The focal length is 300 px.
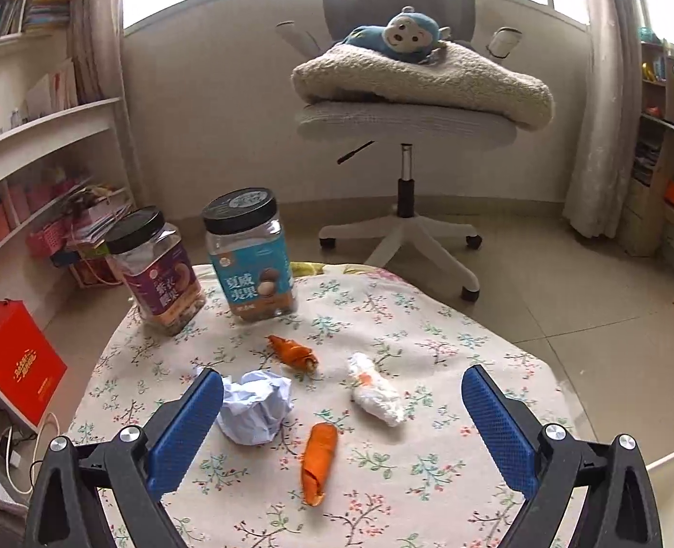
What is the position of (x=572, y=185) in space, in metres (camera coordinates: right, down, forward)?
(1.068, -0.421, 0.999)

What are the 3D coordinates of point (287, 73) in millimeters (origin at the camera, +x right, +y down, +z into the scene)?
(-189, -762, 933)

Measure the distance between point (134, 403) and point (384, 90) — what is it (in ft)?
2.138

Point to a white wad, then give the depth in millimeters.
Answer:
(376, 389), 266 millimeters

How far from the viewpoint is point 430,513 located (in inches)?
7.07

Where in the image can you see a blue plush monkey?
(400, 35)

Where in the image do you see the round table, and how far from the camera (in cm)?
(397, 524), 17.6 cm

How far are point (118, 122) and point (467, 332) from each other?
4.627 feet

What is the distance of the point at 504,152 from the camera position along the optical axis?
3.580 ft

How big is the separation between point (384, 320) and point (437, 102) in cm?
42.1

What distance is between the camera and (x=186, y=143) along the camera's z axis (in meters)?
1.052

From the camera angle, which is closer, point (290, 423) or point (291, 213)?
point (290, 423)

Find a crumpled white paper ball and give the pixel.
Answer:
(255, 411)

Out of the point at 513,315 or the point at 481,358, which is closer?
the point at 481,358

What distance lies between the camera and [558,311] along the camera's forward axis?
0.706 metres

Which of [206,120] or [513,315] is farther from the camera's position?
[206,120]

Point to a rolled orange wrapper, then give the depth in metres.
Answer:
(319, 461), 0.217 metres

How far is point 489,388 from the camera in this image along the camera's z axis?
8.8 centimetres

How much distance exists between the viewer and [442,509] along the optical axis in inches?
7.11

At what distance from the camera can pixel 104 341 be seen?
74.9cm

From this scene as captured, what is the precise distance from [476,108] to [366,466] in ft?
1.976

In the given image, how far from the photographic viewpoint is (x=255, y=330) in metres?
0.376

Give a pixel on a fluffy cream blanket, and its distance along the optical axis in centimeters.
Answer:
[421,86], 45.5 centimeters
